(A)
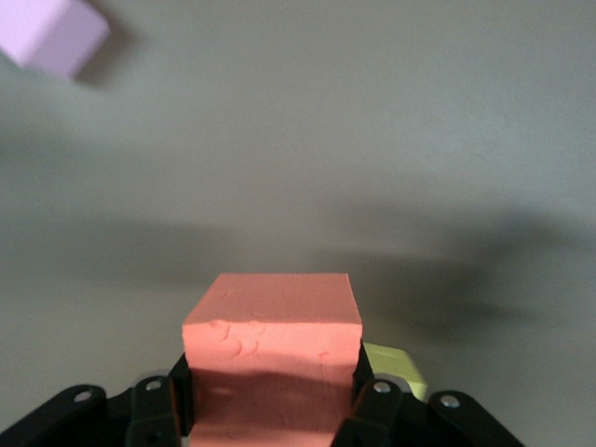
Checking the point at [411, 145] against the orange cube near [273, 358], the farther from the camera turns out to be the point at [411, 145].
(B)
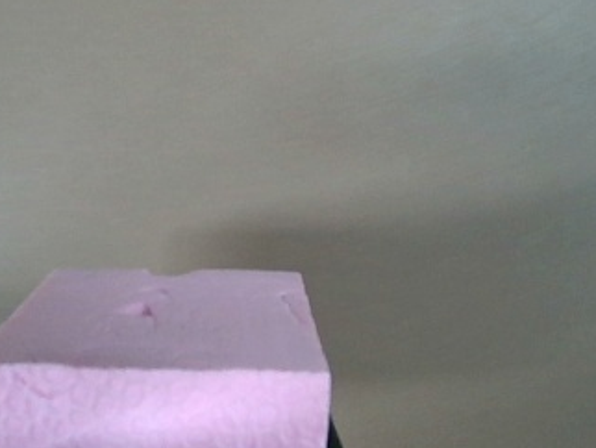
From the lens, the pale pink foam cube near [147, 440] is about 117 millimeters away.
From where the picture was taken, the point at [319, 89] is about 244 millimeters away.
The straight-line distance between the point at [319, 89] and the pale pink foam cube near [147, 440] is 154 millimeters.
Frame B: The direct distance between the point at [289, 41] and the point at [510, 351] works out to 131 millimeters.
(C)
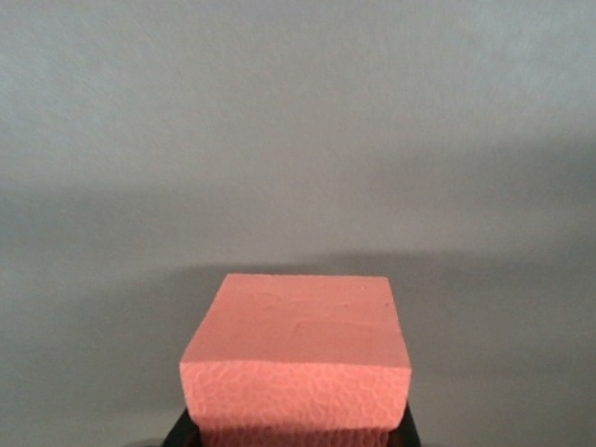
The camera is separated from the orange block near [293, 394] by 126 millimeters.
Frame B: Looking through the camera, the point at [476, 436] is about 262 millimeters away.
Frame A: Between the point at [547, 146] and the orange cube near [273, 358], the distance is 358 millimeters.
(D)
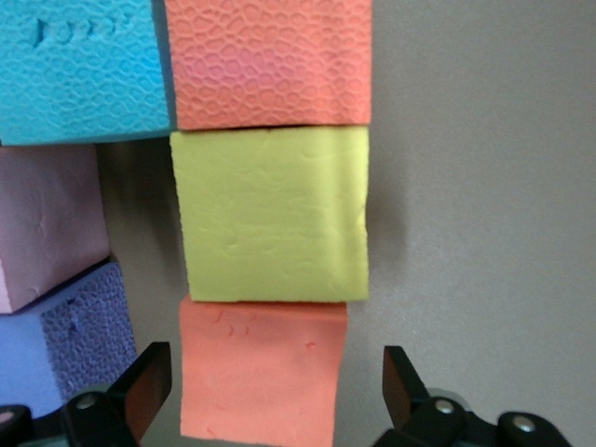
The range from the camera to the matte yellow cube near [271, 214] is 113 millimeters.
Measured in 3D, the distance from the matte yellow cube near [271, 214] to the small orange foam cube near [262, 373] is 60 millimeters.
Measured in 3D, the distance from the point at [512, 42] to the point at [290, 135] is 111 millimeters.
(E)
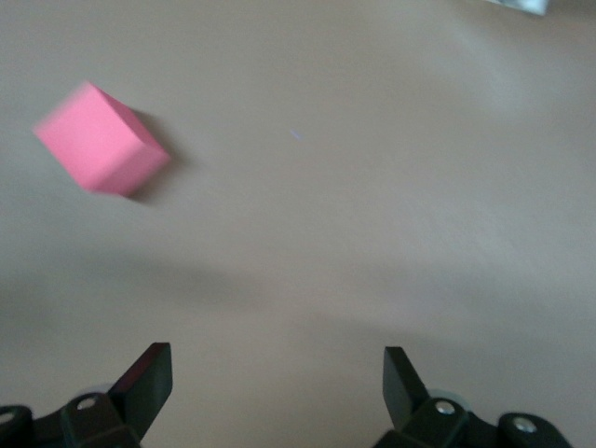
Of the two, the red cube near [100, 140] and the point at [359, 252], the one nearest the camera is the red cube near [100, 140].
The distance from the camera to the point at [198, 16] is 335 millimeters.
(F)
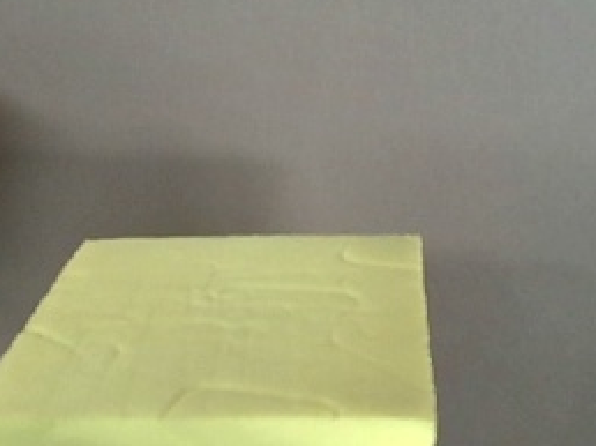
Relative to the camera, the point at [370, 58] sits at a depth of 225 millimeters.
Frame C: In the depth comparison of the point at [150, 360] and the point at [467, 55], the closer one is the point at [467, 55].
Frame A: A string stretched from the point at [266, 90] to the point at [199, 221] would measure 135 millimeters.
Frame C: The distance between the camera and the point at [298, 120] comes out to 228 millimeters.
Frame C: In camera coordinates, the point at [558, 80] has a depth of 221 millimeters.
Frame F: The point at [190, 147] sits 235 millimeters from the camera.
